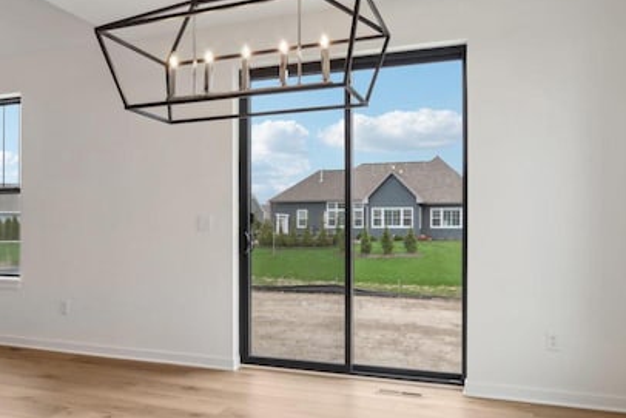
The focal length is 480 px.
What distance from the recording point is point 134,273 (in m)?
4.12

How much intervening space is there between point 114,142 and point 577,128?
11.8 feet

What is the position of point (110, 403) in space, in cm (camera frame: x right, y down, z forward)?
(-132, 127, 314)

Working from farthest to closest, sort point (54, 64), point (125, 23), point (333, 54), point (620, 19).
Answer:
point (54, 64)
point (333, 54)
point (620, 19)
point (125, 23)

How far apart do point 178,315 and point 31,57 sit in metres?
2.81

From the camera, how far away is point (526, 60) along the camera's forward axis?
306cm

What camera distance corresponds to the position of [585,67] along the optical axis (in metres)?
2.94

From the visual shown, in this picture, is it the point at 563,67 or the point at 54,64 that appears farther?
the point at 54,64

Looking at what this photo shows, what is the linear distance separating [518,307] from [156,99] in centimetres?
328

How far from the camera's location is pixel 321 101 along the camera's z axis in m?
3.75

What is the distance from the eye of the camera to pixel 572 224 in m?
2.94

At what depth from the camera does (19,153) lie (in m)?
4.80

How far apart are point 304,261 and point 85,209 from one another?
6.83 feet

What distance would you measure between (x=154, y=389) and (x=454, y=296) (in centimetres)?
222

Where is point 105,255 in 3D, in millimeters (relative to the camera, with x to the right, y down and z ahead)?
(-1805, 408, 4243)

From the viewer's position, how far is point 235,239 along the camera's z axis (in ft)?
12.5

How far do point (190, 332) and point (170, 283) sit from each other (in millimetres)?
439

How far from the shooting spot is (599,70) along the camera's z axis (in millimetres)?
2905

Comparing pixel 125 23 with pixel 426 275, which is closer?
pixel 125 23

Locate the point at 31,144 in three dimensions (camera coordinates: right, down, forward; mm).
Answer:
(-2609, -598, 4571)

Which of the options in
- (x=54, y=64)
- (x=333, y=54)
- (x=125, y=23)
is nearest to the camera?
(x=125, y=23)

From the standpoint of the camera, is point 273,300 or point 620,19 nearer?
point 620,19

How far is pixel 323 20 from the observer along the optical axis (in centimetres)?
354
